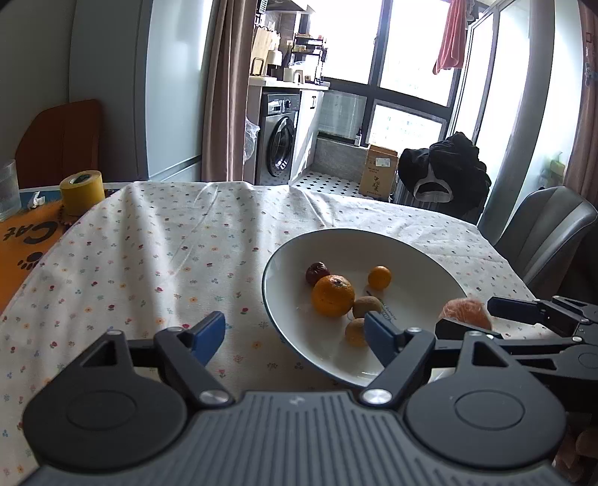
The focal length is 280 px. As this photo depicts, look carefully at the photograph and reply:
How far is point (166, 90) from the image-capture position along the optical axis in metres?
0.763

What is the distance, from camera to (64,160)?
68.5 cm

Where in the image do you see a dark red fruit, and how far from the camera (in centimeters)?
(318, 271), 26.7 centimeters

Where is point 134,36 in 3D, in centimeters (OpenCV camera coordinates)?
(-51.0, -67.2, 56.8)

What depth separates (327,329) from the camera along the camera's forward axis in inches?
9.29

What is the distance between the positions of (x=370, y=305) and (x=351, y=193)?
7.581 feet

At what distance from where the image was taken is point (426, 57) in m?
1.911

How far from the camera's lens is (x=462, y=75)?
5.814ft

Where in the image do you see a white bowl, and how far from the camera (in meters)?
(336, 246), 0.306 meters

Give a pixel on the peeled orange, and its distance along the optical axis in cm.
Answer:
(467, 313), 17.5 cm

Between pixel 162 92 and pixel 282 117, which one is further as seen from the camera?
pixel 282 117

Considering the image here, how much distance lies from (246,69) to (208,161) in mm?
448

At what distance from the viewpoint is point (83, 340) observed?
179 mm

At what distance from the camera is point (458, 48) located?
126.9 centimetres

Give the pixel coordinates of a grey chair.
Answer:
(549, 231)

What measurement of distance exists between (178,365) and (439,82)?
2873 mm

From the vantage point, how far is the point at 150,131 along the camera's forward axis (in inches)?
30.31

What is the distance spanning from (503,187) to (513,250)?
29.3 centimetres

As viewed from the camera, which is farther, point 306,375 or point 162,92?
point 162,92

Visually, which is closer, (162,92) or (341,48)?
(162,92)

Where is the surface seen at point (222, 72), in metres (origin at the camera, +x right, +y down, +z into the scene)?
(-0.296, -0.717, 0.939)
